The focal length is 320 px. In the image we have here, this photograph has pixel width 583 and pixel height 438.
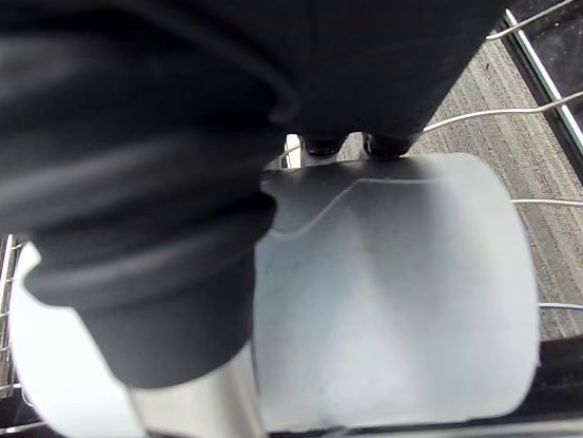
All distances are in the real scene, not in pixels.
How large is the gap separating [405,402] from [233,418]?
0.050 metres

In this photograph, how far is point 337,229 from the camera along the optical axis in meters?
0.094

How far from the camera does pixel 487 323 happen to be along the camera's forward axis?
8.7cm

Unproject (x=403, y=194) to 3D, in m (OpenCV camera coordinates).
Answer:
(0.034, -0.007, 0.100)

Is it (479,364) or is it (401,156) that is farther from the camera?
(401,156)

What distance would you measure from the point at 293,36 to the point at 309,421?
0.096 metres

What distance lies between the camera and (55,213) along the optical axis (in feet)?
0.149

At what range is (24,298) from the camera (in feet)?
0.292

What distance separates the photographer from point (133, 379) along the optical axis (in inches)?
2.26

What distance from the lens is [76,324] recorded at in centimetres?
8.9

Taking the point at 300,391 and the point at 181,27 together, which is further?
the point at 300,391

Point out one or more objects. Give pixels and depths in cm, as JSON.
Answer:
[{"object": "white cup", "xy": [404, 302], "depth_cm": 8.8}]

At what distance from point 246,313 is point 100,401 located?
0.067 metres

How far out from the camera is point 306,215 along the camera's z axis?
9.6cm

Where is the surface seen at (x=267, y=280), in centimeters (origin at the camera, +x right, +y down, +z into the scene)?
(-0.7, 1.8, 9.1)

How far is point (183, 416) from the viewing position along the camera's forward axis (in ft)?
0.197

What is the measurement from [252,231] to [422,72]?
4.9 centimetres

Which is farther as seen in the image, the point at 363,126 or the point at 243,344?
the point at 363,126
